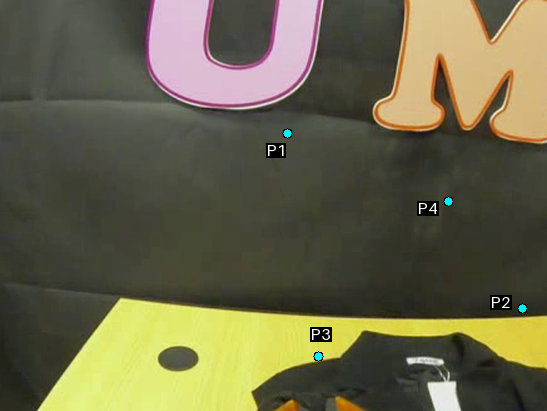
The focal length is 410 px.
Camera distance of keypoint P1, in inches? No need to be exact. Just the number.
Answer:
23
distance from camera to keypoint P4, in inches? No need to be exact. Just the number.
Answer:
23
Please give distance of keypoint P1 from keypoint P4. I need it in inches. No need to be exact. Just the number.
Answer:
11
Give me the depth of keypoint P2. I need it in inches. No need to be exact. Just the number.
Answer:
25
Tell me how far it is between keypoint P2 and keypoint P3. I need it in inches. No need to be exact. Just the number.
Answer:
18
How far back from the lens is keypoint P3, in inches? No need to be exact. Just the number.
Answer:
18
